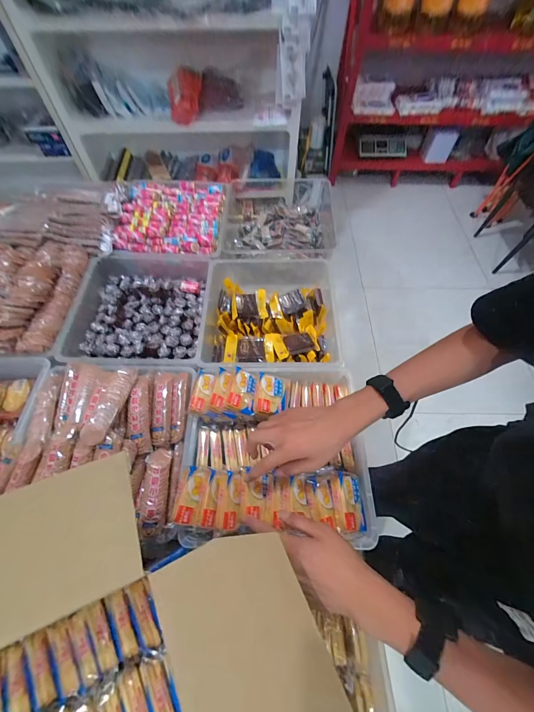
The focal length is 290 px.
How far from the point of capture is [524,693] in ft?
0.765

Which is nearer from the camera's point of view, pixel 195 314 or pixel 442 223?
pixel 195 314

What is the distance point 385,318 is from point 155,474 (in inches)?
54.72

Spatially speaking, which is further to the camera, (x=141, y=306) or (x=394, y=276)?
(x=394, y=276)

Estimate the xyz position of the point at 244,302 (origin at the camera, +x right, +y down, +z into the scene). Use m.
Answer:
(-0.053, -0.128, 0.695)

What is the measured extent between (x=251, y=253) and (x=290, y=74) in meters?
0.663

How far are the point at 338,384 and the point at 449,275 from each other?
4.551 feet

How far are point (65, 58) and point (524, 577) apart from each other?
1537mm

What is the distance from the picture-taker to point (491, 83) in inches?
53.88

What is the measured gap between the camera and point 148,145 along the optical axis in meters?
1.172

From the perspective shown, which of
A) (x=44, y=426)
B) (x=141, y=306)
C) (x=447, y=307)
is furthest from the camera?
(x=447, y=307)

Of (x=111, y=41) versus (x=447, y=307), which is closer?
(x=111, y=41)

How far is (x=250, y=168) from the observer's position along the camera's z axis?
109.8 cm

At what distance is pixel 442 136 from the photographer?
4.948 ft

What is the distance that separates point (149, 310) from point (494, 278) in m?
1.691

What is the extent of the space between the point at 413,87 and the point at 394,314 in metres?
1.054

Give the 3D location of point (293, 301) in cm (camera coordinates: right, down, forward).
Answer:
(6.3, -12.9, 69.6)

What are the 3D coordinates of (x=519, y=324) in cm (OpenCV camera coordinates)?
(28.3, -3.6, 32.8)

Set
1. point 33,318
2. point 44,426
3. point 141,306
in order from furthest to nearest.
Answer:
point 141,306 → point 33,318 → point 44,426

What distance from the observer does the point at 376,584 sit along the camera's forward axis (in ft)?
1.012

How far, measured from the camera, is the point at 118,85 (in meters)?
0.930

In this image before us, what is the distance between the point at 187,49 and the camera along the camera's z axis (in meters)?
0.869

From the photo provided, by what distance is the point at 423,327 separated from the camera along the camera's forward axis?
146.4cm
